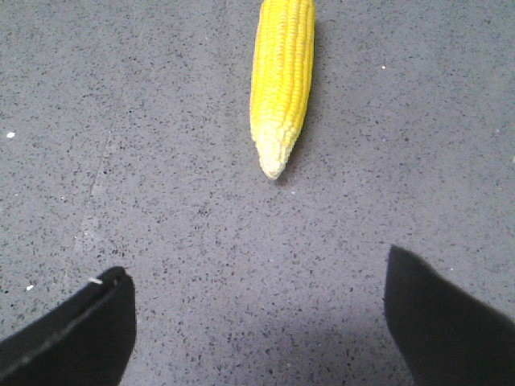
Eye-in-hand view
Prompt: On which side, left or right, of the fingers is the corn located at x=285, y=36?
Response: Should be right.

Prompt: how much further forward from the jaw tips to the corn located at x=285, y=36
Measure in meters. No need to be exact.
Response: 0.23 meters forward.

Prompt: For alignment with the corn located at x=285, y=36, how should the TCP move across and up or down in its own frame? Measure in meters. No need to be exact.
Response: The gripper should go 0.02 meters right and 0.07 meters up.

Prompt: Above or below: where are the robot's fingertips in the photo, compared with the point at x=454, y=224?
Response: In the photo, the robot's fingertips are below the point at x=454, y=224.

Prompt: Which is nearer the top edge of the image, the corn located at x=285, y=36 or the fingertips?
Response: The corn located at x=285, y=36 is closer to the top edge than the fingertips.

